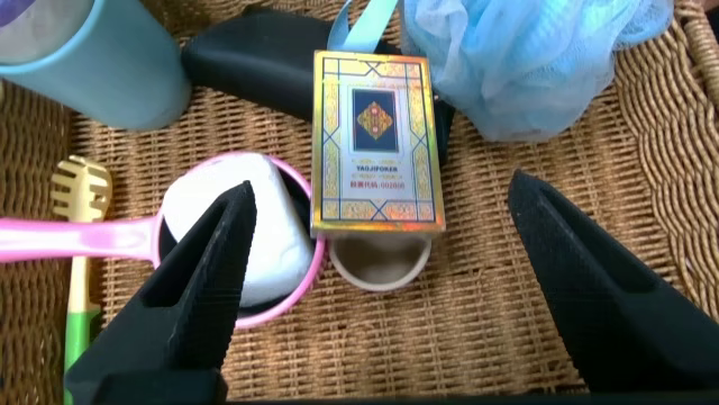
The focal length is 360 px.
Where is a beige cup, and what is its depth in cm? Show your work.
Position in the image: (382, 264)
Endpoints: (332, 262), (424, 263)
Size in the image = sqrt((424 - 332)^2 + (263 - 262)^2) = 92 px
Physical size ≈ 4.9 cm
Depth = focal length * physical size / size in the image = 360 * 4.9 / 92 = 19.2 cm
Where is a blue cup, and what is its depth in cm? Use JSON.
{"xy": [91, 56], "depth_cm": 17.6}
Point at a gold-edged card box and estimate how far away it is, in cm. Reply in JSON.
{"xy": [376, 142], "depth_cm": 17.1}
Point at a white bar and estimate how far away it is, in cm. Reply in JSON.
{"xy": [275, 225], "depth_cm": 18.1}
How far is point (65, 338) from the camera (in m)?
0.229
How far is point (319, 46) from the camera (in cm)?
22.4
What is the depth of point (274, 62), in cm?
22.1
